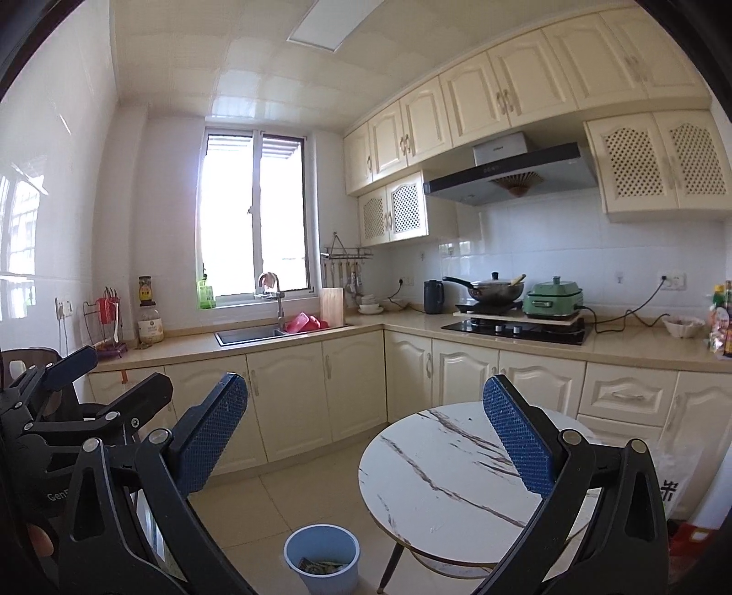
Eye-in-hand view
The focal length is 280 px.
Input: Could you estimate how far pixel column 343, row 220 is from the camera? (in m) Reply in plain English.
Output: I'd say 2.24 metres.
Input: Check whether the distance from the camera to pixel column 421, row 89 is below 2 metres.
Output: yes
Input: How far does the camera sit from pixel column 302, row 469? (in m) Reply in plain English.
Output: Close to 1.40 metres.
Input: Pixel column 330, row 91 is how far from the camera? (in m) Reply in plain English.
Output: It's about 1.56 metres away.
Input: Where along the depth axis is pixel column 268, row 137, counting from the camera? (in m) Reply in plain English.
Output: About 1.98 metres from the camera.
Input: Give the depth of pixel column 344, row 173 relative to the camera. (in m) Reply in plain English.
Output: 2.24 metres, roughly.
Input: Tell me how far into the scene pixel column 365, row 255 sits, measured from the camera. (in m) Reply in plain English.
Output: Its depth is about 2.34 metres.
